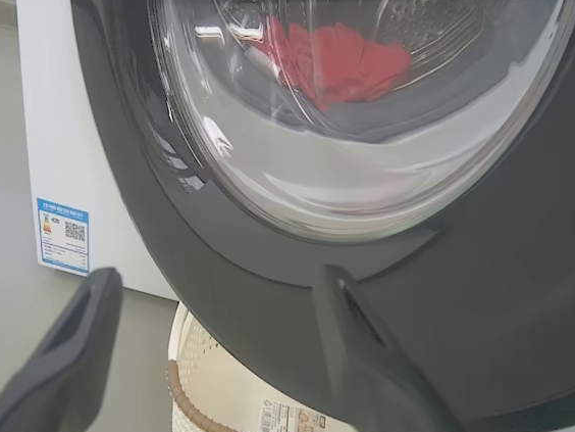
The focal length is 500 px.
Query: distance from camera to point [74, 222] in inches? Roughly is fine.
Result: 24
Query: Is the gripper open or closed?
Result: It is open.
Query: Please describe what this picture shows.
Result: Two dark gripper fingers are in front of a front-loading laundry machine with a red cloth item inside, and a cream-coloured basket sits below it.
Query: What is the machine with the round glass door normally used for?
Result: Doing laundry.
Query: Estimate how far from the lens point [38, 96] is. (in inches) Roughly is fine.
Result: 20
